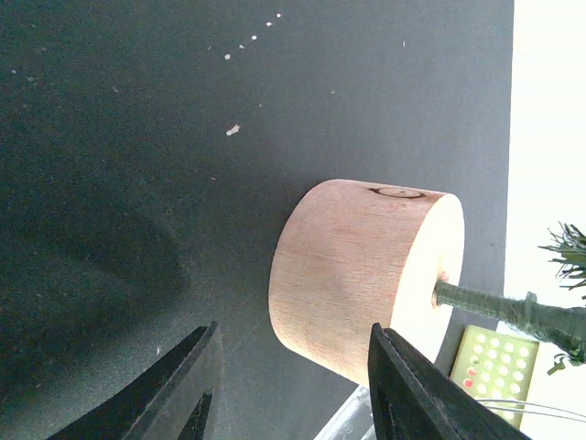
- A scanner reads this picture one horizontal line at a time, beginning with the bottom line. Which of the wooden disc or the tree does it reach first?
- the tree
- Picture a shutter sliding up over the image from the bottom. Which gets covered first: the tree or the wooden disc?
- the tree
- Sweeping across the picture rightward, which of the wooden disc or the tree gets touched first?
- the wooden disc
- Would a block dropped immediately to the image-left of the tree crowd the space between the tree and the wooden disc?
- yes
